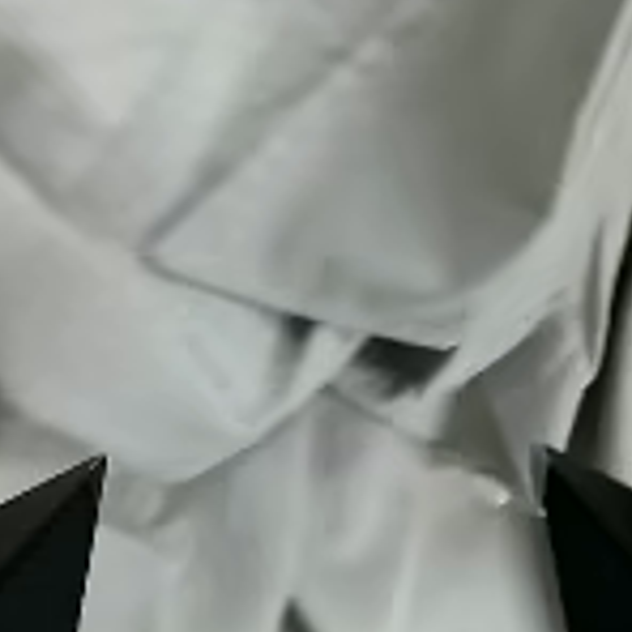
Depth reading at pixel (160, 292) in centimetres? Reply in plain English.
Around 24.7 centimetres.
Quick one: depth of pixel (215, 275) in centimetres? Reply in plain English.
Estimated at 25.4 centimetres.
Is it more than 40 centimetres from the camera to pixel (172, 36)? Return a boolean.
False
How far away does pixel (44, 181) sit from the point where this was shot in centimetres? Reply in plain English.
The depth is 23.6 centimetres.
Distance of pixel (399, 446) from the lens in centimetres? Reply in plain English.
It's about 30.1 centimetres away.
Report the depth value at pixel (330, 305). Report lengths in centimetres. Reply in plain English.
About 26.6 centimetres.
